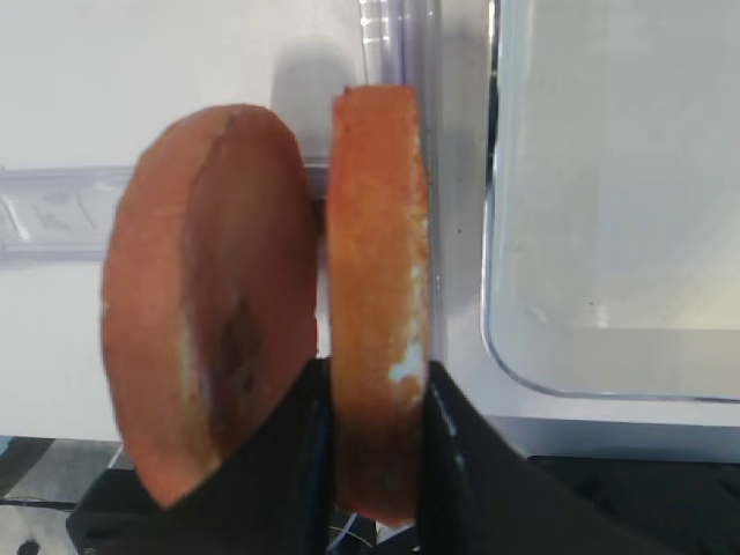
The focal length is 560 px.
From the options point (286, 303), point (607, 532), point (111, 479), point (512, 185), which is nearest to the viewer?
point (607, 532)

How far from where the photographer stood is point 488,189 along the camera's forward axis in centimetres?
17.5

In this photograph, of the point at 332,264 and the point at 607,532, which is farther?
the point at 332,264

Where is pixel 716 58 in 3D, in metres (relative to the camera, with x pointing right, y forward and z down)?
(0.091, 0.150, -0.051)

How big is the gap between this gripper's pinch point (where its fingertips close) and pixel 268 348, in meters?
0.03

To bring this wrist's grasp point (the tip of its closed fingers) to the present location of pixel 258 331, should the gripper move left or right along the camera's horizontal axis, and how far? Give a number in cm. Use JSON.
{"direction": "left", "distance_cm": 2.6}

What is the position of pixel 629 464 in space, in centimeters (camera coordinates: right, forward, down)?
(22.0, 48.7, 18.1)

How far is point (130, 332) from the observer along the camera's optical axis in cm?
9.7

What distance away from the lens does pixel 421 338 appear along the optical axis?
93 mm

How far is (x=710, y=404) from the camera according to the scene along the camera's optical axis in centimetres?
20.9

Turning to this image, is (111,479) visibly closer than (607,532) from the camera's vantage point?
No

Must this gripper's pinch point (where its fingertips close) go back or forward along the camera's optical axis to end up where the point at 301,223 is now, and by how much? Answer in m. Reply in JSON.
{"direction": "forward", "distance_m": 0.038}

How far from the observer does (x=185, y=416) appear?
100 millimetres

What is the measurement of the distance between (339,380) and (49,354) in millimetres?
191

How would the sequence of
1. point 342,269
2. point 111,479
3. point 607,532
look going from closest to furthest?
1. point 607,532
2. point 342,269
3. point 111,479

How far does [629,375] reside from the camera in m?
0.18

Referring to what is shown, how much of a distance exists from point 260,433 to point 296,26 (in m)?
0.12

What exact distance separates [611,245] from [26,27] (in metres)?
0.19

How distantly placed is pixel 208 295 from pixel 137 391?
20 millimetres

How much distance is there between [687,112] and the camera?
15.8 cm

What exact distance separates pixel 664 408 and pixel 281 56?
0.18 metres

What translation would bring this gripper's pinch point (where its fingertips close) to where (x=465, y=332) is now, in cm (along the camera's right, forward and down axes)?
(3.3, 8.4, 0.1)

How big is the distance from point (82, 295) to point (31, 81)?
0.08 meters

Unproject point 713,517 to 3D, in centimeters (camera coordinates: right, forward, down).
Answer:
(24.4, 40.5, 18.9)

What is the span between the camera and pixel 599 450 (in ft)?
1.63

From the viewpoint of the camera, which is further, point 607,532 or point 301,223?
point 301,223

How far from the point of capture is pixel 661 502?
0.43 m
